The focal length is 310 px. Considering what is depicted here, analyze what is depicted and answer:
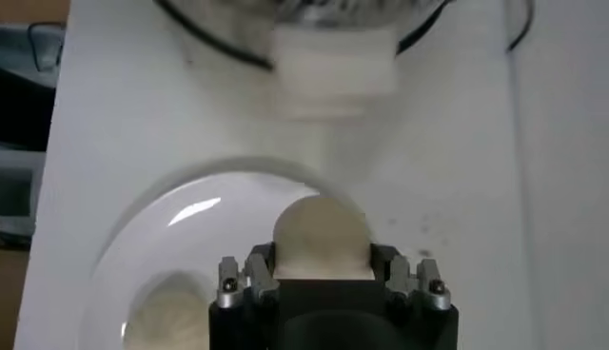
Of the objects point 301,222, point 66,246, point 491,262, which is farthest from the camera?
point 491,262

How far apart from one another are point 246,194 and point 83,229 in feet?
0.645

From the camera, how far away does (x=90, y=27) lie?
40.4 centimetres

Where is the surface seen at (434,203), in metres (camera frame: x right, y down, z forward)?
(0.181, 0.038, 0.446)

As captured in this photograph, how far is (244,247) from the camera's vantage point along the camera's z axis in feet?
1.266

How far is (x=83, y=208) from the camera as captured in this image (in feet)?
1.208

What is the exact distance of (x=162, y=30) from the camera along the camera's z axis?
0.418 metres

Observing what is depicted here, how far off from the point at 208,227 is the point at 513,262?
429 millimetres

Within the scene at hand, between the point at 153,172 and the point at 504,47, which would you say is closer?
the point at 153,172

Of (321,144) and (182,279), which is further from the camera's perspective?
(321,144)

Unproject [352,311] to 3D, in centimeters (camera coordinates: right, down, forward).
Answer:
(1.9, 5.9, 13.6)

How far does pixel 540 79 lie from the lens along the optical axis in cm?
40.8

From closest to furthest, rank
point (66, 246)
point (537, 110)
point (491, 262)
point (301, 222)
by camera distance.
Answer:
point (301, 222) → point (66, 246) → point (537, 110) → point (491, 262)

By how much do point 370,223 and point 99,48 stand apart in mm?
425

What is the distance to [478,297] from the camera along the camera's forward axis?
43.6 cm

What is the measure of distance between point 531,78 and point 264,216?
404mm

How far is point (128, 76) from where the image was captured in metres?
0.401

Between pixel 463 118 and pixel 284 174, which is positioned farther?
pixel 463 118

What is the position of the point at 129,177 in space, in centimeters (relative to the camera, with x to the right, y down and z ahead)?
(-22.0, 0.1, 38.2)

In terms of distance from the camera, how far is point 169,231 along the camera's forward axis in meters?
0.364

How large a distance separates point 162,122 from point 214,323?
33.2 cm

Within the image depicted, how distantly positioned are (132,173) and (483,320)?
0.509 m

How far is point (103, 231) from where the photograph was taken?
36.8cm
